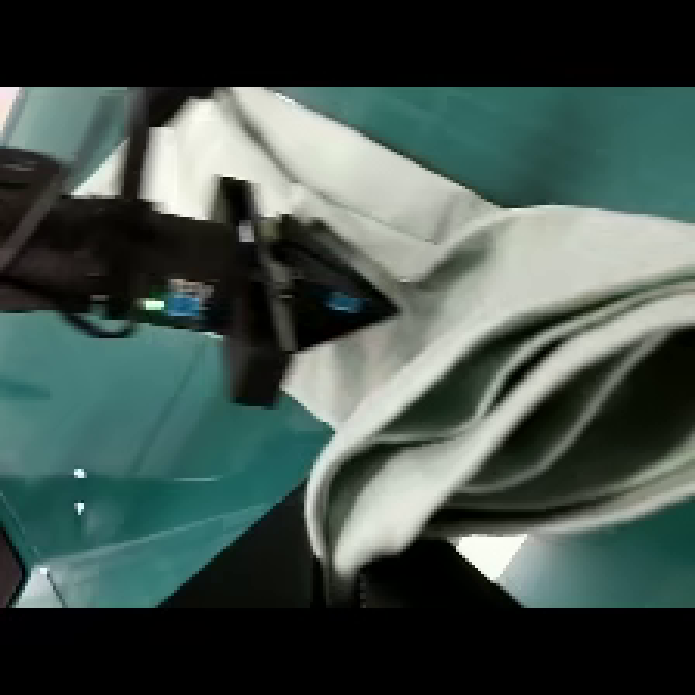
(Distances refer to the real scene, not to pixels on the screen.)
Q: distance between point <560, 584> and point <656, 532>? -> Point <560, 584> and point <656, 532> are 5 centimeters apart.
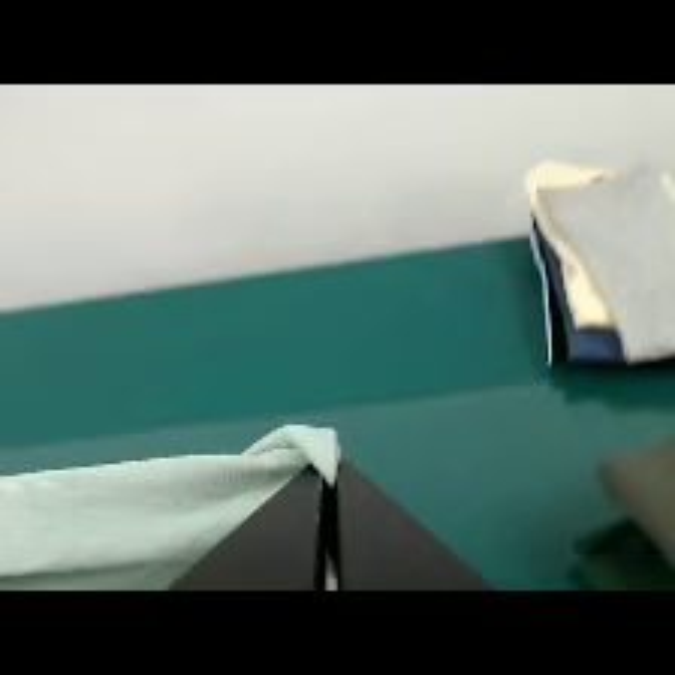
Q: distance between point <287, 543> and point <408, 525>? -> Point <287, 543> and point <408, 525> are 2 centimeters apart.
